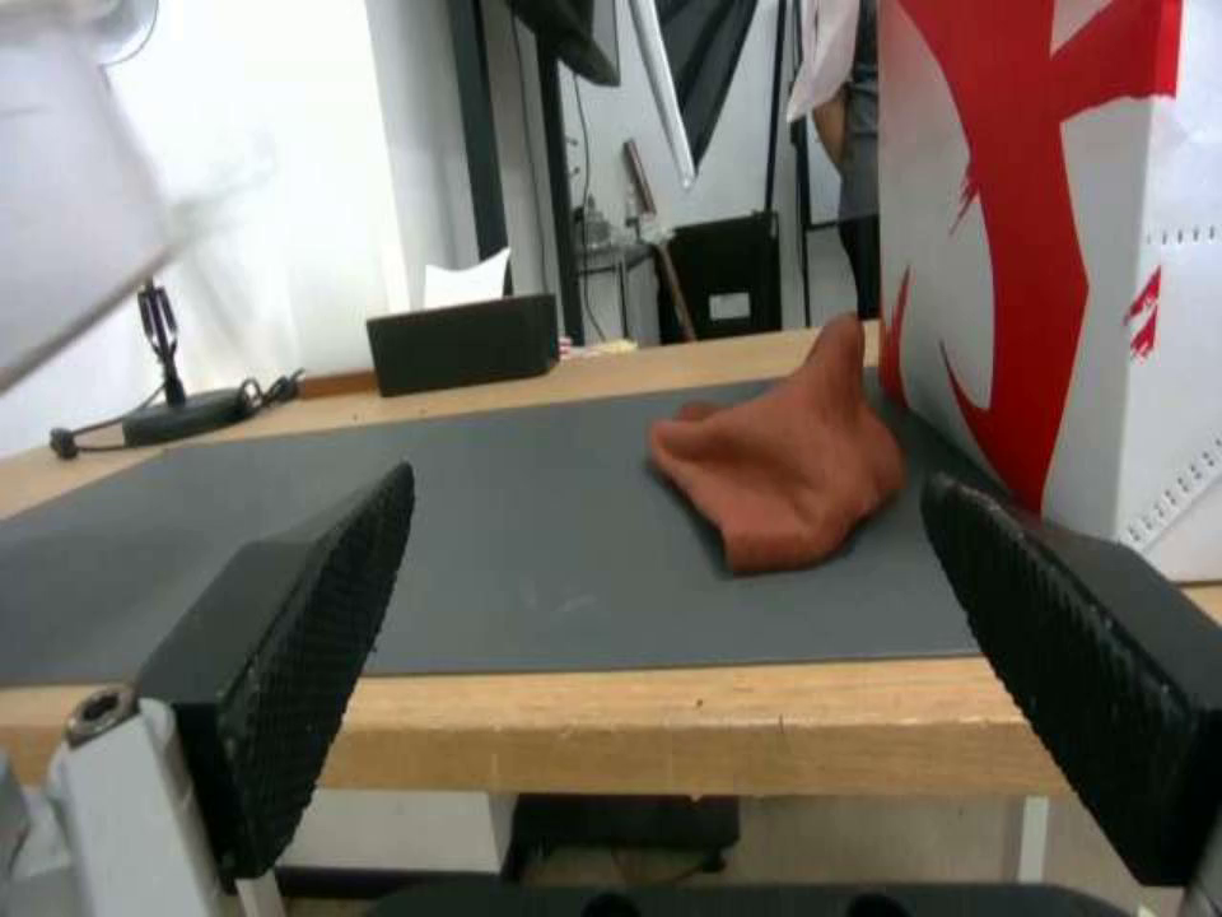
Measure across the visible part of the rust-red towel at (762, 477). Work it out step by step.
Physical size: about 10.1 cm
Edge pixels: (698, 515), (876, 412)
Size in pixels = sqrt((876 - 698)^2 + (515 - 412)^2) = 206 px
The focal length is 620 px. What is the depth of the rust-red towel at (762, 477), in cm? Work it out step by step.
Depth = focal length * physical size / size in pixels = 620 * 10.1 / 206 = 30.4 cm
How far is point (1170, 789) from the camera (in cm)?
7.0
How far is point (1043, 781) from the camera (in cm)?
18.6
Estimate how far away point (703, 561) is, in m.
0.296
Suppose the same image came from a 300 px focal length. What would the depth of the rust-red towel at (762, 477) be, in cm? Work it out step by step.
Depth = focal length * physical size / size in pixels = 300 * 10.1 / 206 = 14.7 cm
